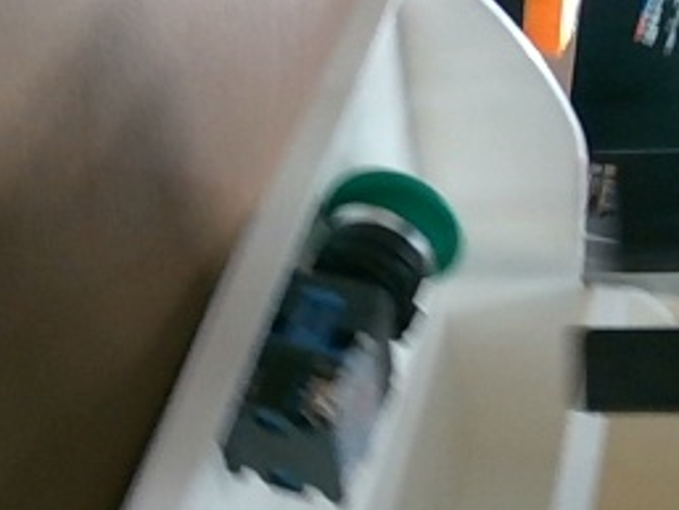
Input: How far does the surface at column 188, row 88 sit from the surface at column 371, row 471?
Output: 15.2 centimetres.
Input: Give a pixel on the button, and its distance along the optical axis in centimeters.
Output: column 336, row 342, 26.4 centimetres
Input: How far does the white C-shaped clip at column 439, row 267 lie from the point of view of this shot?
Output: I don't see any white C-shaped clip in this image.
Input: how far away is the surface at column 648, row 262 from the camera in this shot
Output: 24.4 centimetres.
